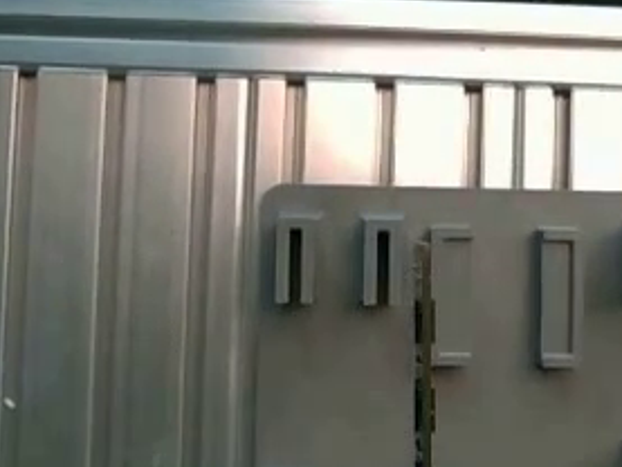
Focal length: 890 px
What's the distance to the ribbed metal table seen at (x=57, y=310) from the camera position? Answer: 397 mm
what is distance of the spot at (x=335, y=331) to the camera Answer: 387 mm
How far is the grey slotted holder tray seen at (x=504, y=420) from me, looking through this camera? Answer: 383 mm
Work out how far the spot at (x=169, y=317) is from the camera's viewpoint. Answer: 395 mm
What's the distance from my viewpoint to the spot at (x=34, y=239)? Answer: 398 mm
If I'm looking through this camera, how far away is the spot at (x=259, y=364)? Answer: 389 mm
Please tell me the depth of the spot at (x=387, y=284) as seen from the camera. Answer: 373 mm
